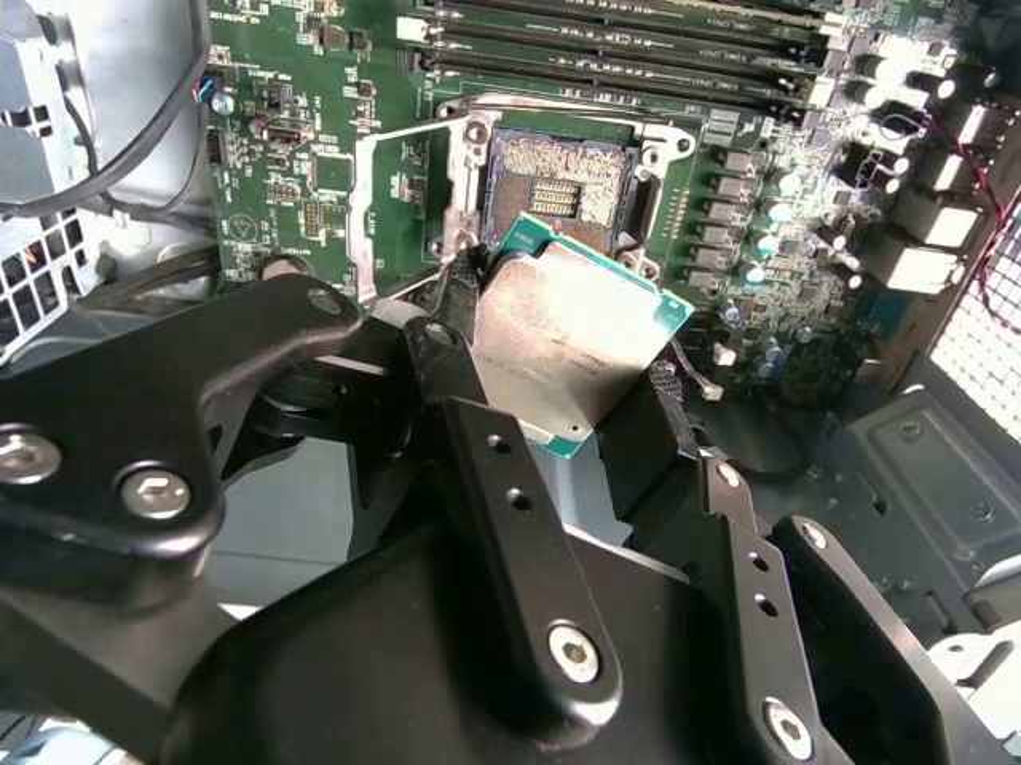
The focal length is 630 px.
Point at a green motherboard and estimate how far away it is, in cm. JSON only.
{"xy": [707, 142], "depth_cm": 25.2}
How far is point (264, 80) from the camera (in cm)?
23.9
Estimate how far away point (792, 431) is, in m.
0.304
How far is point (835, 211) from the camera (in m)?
0.267
